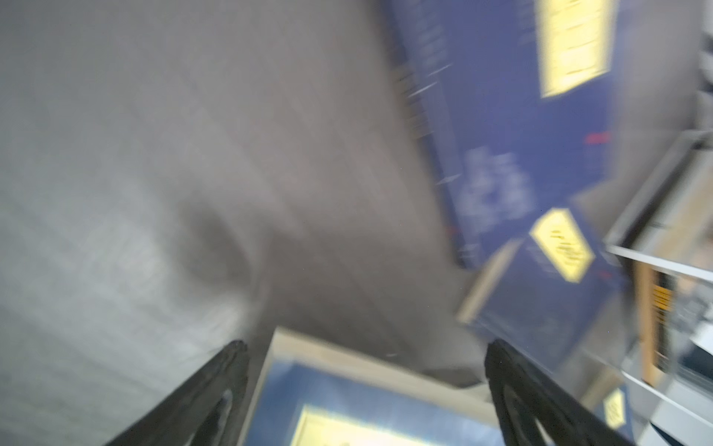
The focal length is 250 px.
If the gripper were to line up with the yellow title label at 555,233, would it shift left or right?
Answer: Right.
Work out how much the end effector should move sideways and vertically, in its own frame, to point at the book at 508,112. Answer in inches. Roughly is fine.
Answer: Right: 3 inches; up: 3 inches.
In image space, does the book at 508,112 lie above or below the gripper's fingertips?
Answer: Above.
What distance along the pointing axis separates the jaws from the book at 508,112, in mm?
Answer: 94 millimeters.
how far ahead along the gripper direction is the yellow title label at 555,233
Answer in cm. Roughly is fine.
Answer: 11 centimeters.
